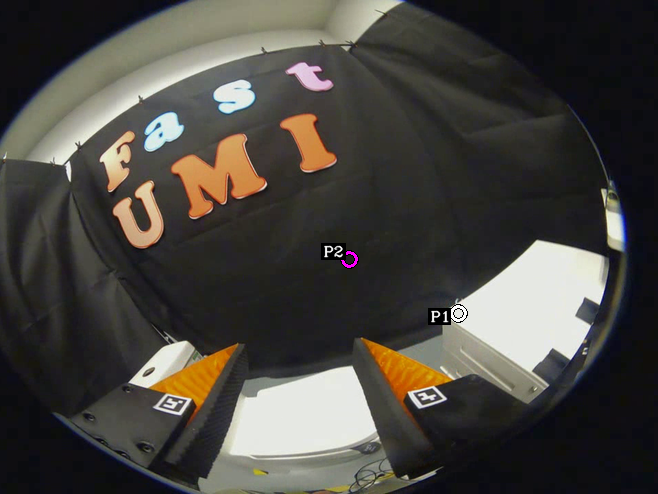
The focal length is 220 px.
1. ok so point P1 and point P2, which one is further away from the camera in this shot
Point P2.
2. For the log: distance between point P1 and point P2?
633 mm.
